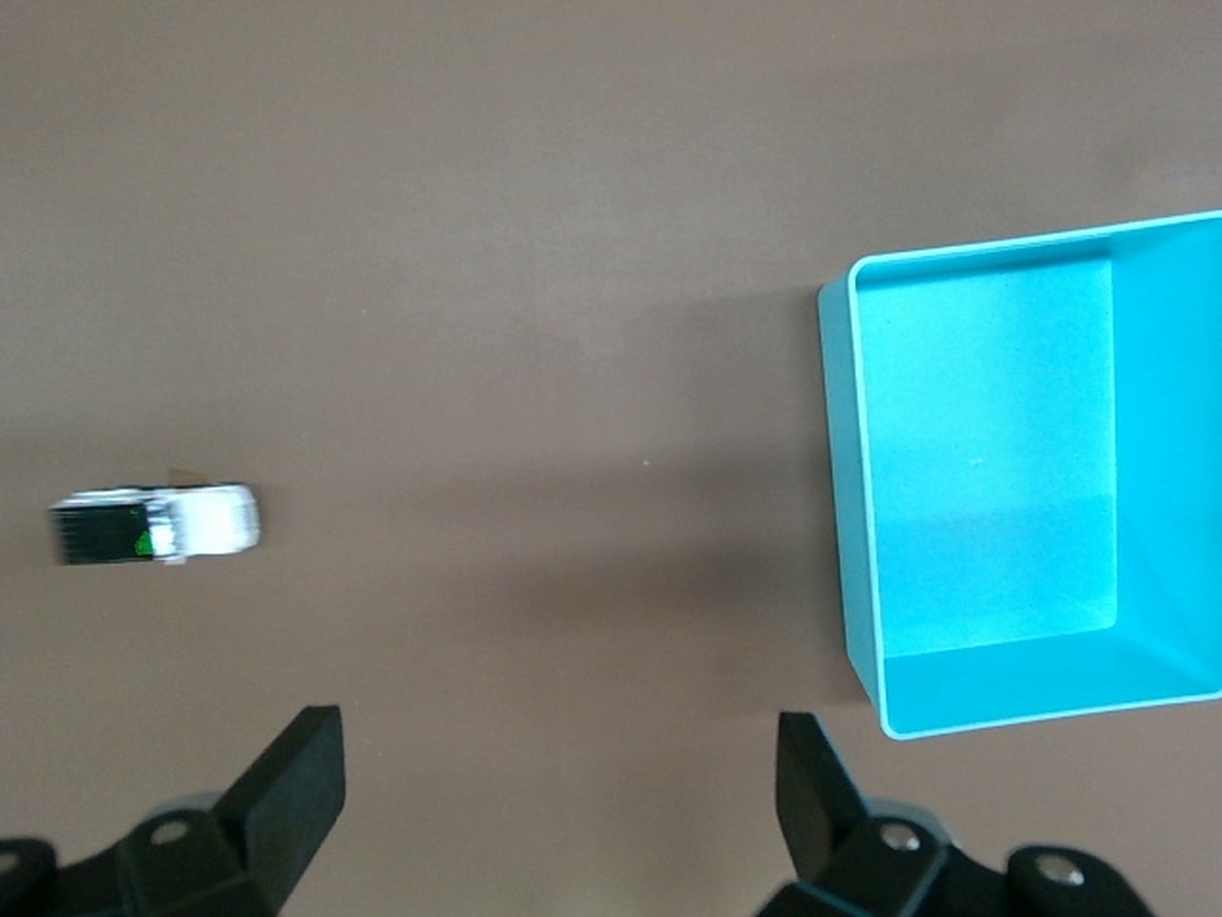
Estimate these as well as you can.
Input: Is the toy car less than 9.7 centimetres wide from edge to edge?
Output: yep
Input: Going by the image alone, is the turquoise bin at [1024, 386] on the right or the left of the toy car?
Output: right
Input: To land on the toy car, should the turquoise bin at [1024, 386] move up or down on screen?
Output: down
